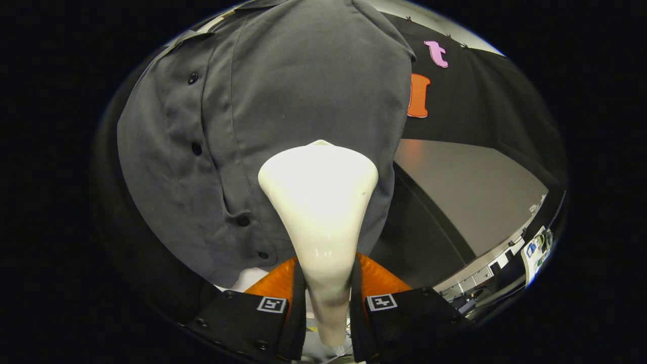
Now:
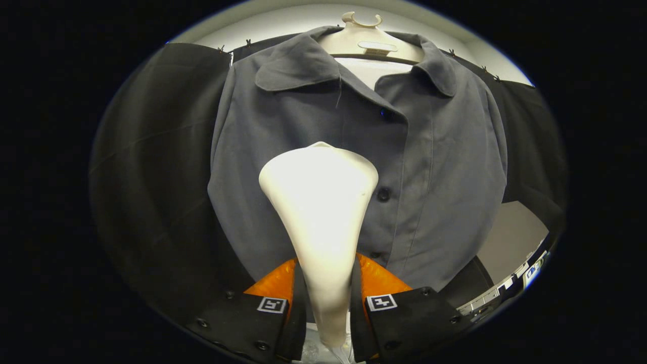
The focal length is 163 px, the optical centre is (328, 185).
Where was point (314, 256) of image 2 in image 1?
moved
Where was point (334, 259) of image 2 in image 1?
moved
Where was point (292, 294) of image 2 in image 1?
on the gripper
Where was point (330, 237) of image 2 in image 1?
moved
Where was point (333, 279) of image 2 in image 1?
moved
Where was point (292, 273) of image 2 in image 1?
on the gripper
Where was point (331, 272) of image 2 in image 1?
moved
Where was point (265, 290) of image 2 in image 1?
on the gripper
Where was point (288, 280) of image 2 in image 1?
on the gripper
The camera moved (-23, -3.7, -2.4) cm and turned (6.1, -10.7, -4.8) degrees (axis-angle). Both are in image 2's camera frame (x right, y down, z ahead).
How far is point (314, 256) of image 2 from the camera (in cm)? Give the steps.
Same point in image 1: it moved, so can't triangulate
Depth ≈ 10.1 cm
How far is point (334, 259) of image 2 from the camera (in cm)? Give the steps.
Same point in image 1: it moved, so can't triangulate
Depth ≈ 10.0 cm
